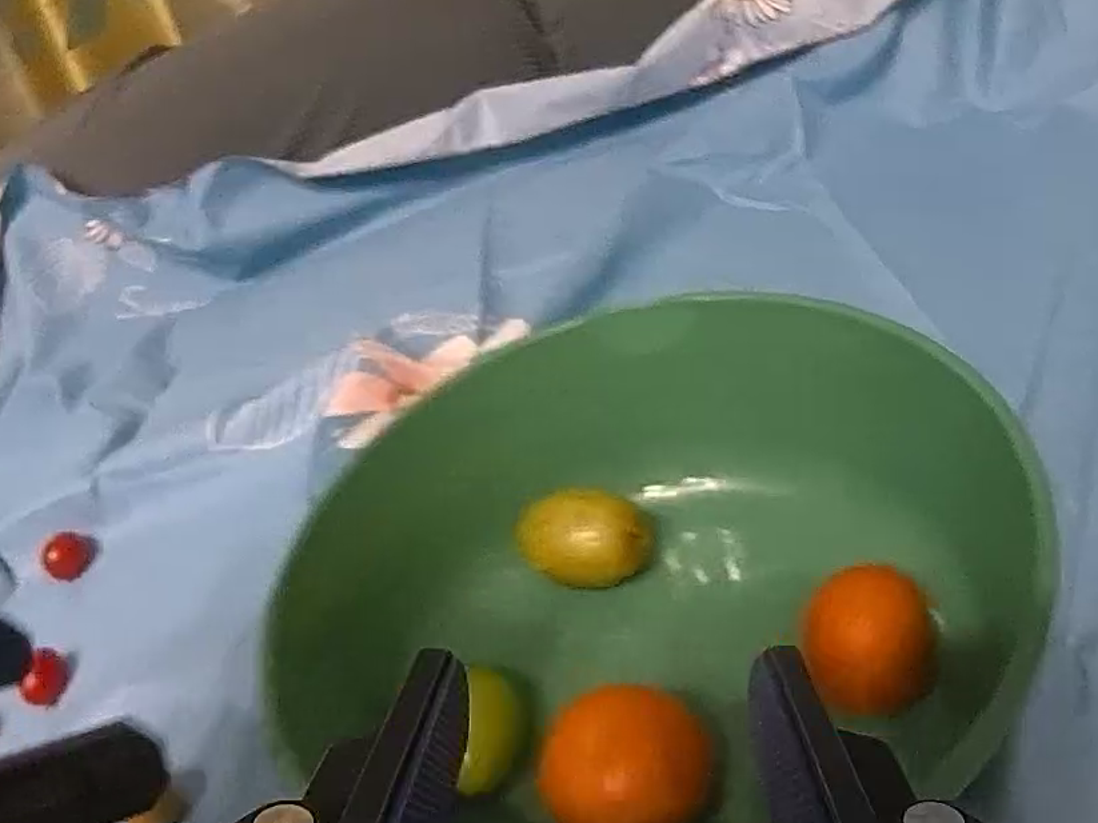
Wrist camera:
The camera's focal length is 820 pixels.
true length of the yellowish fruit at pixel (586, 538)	0.05 m.
